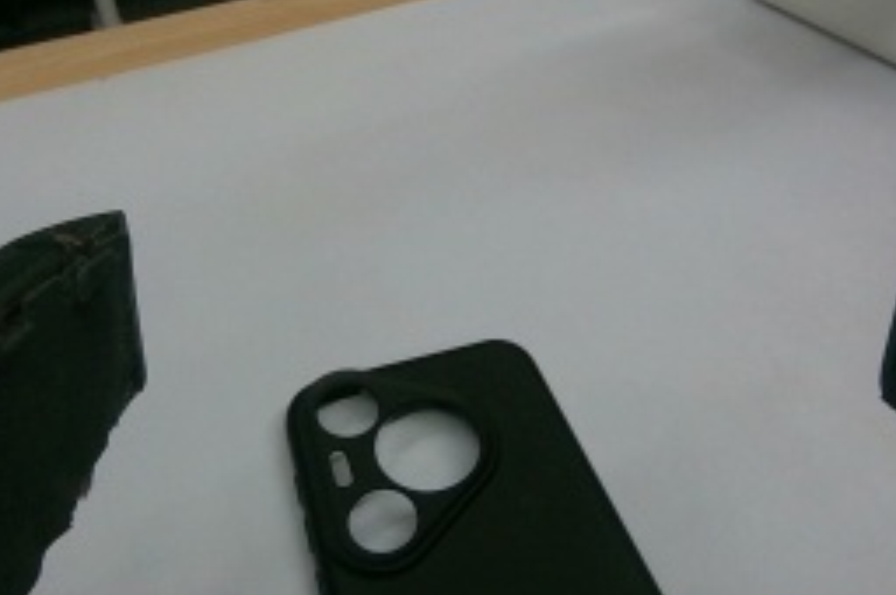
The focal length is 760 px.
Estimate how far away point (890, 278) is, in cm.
27.7
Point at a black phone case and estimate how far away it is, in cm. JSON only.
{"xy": [516, 565], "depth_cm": 18.0}
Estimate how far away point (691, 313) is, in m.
0.261
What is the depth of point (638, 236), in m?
0.291
